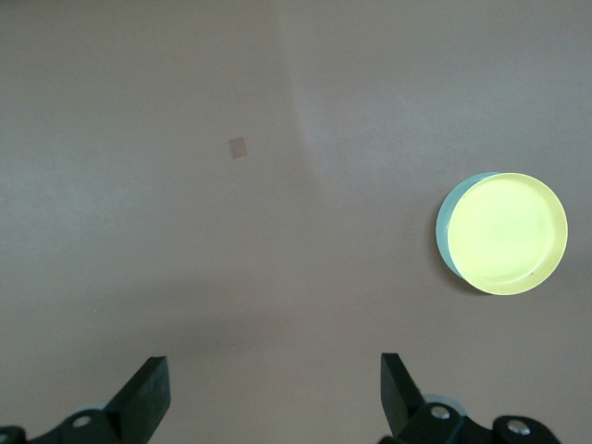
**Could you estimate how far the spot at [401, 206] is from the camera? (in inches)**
22.2

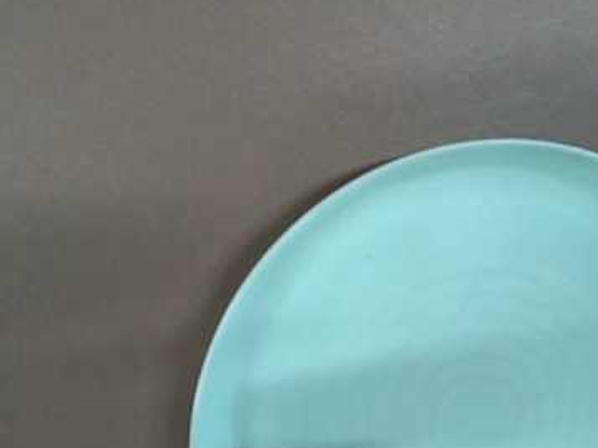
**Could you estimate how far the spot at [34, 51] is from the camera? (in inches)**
7.2

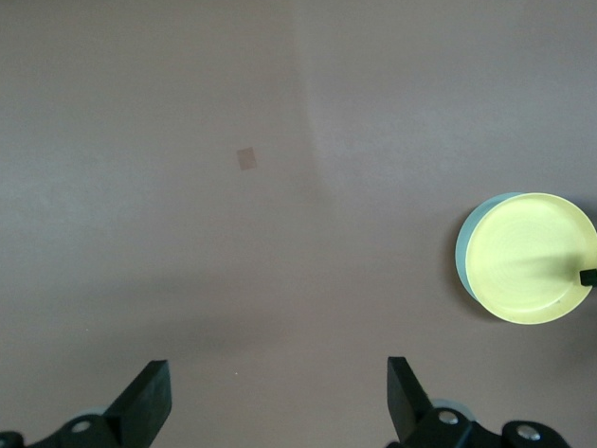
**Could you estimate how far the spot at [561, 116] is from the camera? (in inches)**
21.0

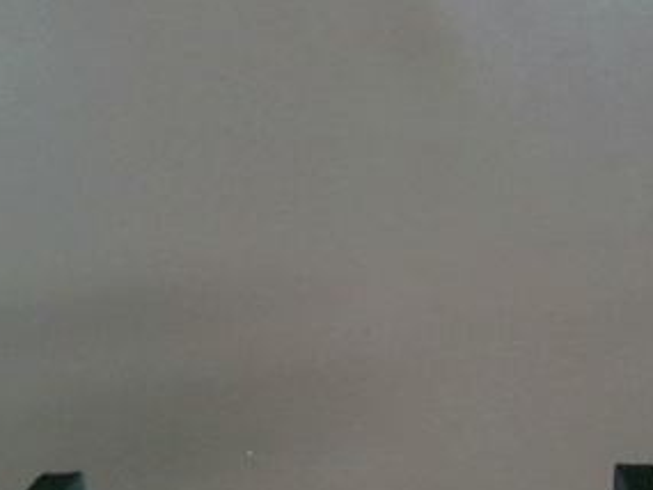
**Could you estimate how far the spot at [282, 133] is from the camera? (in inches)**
22.1

